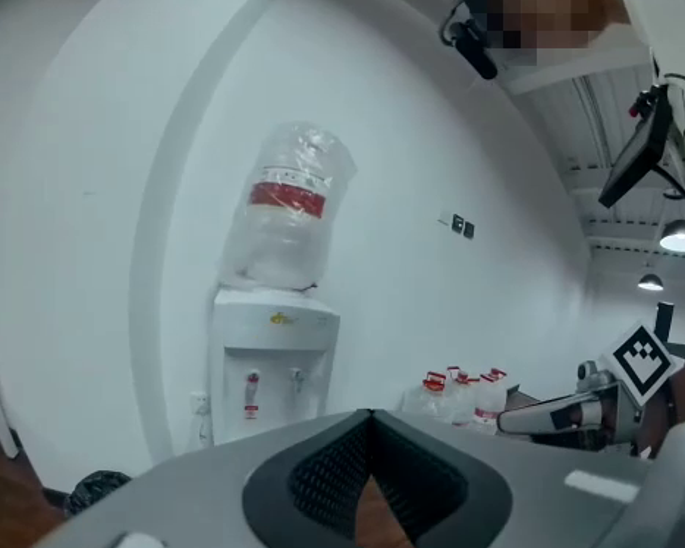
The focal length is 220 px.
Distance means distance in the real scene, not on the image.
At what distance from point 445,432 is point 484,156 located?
1.711m

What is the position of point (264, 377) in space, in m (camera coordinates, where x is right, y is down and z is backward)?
(-0.190, 0.240, -0.479)

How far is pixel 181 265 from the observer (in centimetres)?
64.1

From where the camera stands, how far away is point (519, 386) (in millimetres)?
1721

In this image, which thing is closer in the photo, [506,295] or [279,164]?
[279,164]

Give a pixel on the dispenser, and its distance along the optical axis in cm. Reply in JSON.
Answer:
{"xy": [269, 364], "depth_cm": 47.9}

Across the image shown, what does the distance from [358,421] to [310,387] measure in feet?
1.680

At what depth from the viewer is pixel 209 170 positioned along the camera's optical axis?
0.663m

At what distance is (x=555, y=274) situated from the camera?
190.7 centimetres

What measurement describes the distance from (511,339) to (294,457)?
2.094m

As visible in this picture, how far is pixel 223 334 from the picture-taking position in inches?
16.66

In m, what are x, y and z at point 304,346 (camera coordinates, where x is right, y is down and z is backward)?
(-0.091, 0.168, -0.496)

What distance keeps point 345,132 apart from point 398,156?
10.61 inches

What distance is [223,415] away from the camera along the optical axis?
16.88 inches

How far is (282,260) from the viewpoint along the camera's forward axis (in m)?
0.548

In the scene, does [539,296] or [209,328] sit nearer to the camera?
[209,328]

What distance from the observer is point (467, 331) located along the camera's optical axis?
1.234 meters
